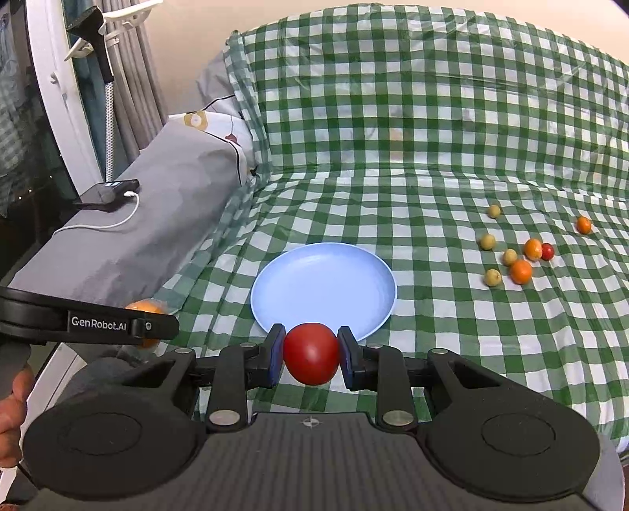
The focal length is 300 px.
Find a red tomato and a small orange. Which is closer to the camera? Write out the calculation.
Red tomato: pixel (311, 346), depth ≈ 12.4 cm
Small orange: pixel (521, 272), depth ≈ 36.5 cm
Compare the depths: 12.4 < 36.5
Closer: red tomato
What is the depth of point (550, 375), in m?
0.251
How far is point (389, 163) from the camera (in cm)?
67.9
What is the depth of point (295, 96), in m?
0.635
